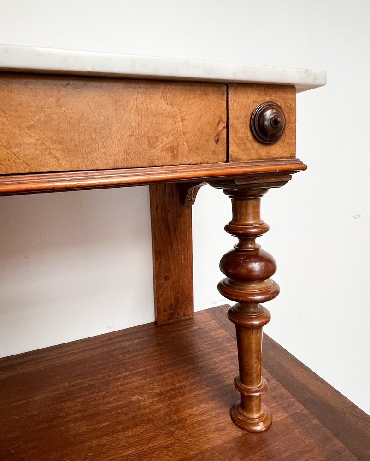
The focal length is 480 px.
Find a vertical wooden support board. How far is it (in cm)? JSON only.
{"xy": [172, 254], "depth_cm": 115.4}
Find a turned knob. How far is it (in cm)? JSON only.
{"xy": [267, 122], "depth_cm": 67.8}
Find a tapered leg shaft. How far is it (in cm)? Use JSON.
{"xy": [248, 307], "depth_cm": 75.8}
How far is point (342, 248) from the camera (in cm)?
144.2
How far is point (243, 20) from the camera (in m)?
1.158
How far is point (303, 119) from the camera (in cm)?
128.2
